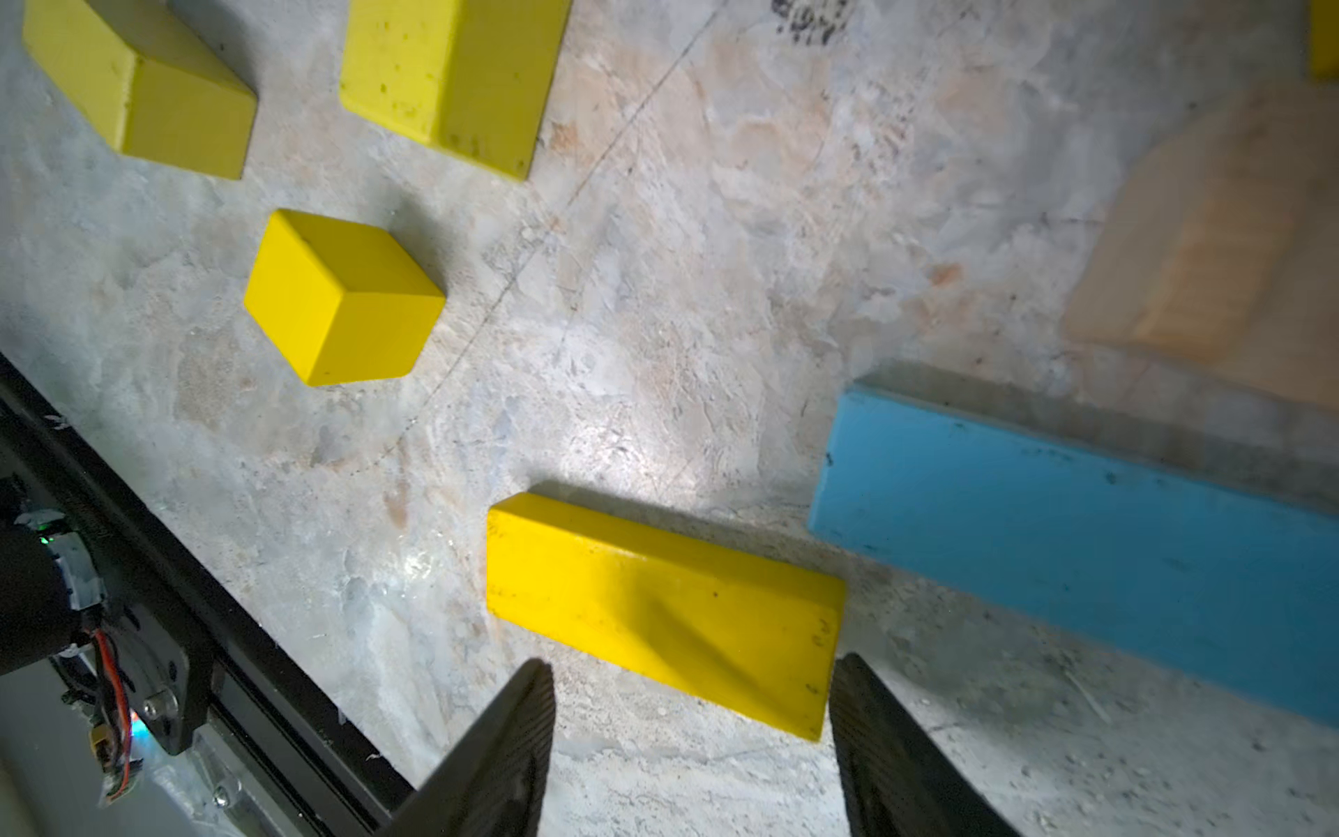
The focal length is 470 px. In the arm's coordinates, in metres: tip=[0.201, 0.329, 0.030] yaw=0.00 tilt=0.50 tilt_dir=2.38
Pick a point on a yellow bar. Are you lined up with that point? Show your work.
Yellow bar: pixel (660, 616)
Spot straight below the gripper: (696, 652)
Gap right in the picture ≈ -0.009 m
Gap up in the picture ≈ 0.007 m
Picture right, in the arm's axes = (cos(yaw), sin(yaw)) = (cos(0.00), sin(0.00)) = (1.000, 0.000)
Picture up, in the arm's axes = (-sin(yaw), cos(yaw)) = (0.000, 1.000)
Move = gap right × picture right + gap up × picture up = -0.009 × (1.000, 0.000) + 0.007 × (0.000, 1.000) = (-0.009, 0.007) m
Goal = tip + move = (0.201, 0.329) + (-0.009, 0.007) = (0.192, 0.336) m
Length of the move = √((-0.009)² + 0.007²) = 0.011 m
Lined up (within 0.02 m)? 0.011 < 0.02, so yes
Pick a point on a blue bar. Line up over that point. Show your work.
Blue bar: pixel (1072, 536)
Spot straight below the gripper: (696, 652)
Gap right in the picture ≈ 0.065 m
Gap up in the picture ≈ 0.035 m
Picture right, in the arm's axes = (cos(yaw), sin(yaw)) = (cos(0.00), sin(0.00)) = (1.000, 0.000)
Picture up, in the arm's axes = (-sin(yaw), cos(yaw)) = (0.000, 1.000)
Move = gap right × picture right + gap up × picture up = 0.065 × (1.000, 0.000) + 0.035 × (0.000, 1.000) = (0.065, 0.035) m
Goal = tip + move = (0.201, 0.329) + (0.065, 0.035) = (0.266, 0.364) m
Length of the move = √(0.065² + 0.035²) = 0.074 m
Lined up to begin with (within 0.02 m)? 0.074 ≥ 0.02, so no
